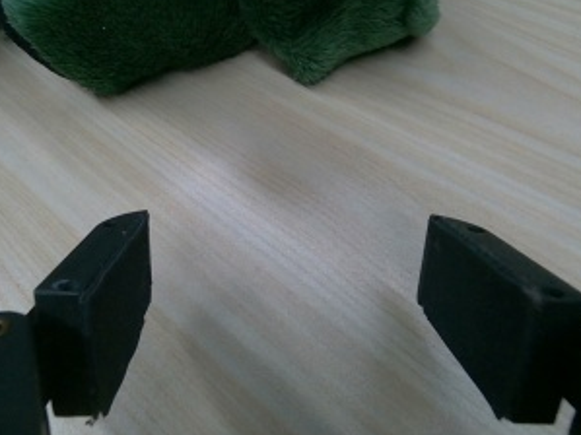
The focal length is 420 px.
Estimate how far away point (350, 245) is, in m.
0.123
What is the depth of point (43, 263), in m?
0.128
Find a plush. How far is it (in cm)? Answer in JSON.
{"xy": [115, 28], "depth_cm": 13.4}
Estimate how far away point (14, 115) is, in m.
0.158
